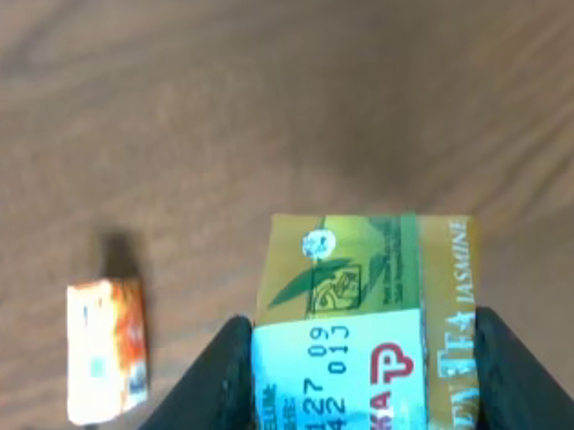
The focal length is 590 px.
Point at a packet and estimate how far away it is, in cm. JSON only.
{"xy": [363, 336], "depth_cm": 8.4}
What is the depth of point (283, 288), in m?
0.090
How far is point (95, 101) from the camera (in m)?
0.414
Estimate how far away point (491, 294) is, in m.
0.392
